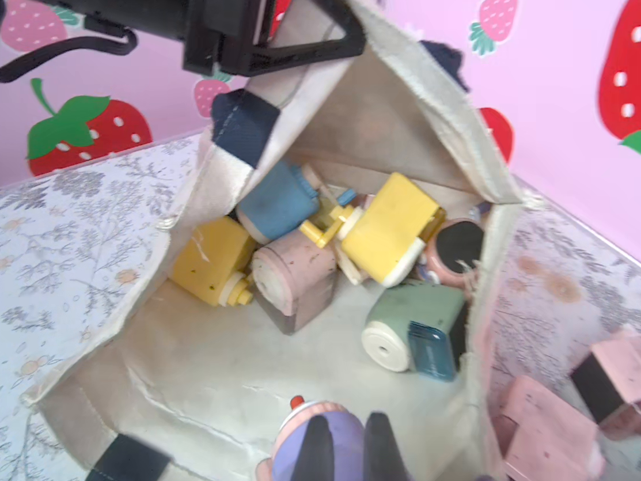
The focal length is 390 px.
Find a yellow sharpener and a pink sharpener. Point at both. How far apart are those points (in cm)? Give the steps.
Yellow sharpener: at (208, 272), depth ≈ 37.2 cm
Pink sharpener: at (637, 387), depth ≈ 31.6 cm
Gap across the image ≈ 38.0 cm
Depth gap = 37.2 − 31.6 = 5.6 cm
Total distance = √(gap across the image² + depth gap²) = √(38.0² + 5.6²) = 38.4 cm
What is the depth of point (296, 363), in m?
0.36
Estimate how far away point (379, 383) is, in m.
0.35
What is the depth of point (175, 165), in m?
0.56
